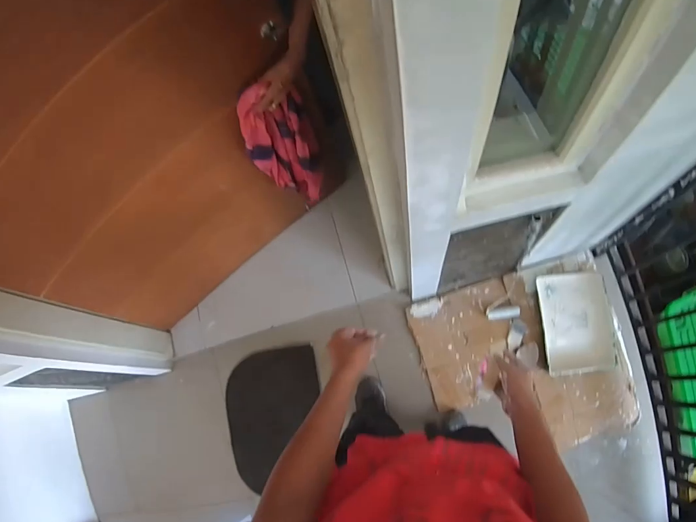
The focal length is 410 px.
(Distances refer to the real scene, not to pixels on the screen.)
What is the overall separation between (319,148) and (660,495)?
5.910ft

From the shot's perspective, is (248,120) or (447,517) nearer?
(447,517)

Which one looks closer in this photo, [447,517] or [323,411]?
[447,517]

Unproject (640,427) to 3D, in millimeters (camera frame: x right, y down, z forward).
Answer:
(1080, 572, 1113)

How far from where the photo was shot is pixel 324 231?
4.784 ft

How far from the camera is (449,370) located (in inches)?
51.69

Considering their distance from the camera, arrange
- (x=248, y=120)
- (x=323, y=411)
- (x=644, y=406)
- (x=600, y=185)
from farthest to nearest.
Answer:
1. (x=644, y=406)
2. (x=248, y=120)
3. (x=600, y=185)
4. (x=323, y=411)

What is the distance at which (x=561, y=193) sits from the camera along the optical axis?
30.09 inches

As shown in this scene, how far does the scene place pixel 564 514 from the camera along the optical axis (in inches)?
13.47

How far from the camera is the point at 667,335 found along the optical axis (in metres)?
1.137

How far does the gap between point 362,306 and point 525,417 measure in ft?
3.113

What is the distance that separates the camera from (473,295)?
1.376 m

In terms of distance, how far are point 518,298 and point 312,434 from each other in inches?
42.80

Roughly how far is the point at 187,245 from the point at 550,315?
1.221 metres

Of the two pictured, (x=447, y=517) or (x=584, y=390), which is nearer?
(x=447, y=517)

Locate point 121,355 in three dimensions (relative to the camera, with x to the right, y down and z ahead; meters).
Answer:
(-0.812, 0.309, 1.257)

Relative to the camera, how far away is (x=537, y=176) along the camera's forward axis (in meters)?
0.728

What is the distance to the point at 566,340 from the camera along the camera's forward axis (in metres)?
1.220

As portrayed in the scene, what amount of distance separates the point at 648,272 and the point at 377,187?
1459mm

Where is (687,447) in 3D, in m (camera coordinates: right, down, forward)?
(1.332, 0.668, 1.038)

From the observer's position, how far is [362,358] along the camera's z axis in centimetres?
58.7

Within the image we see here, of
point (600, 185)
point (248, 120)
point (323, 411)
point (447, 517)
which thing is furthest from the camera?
point (248, 120)

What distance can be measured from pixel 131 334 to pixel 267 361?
54.0 centimetres
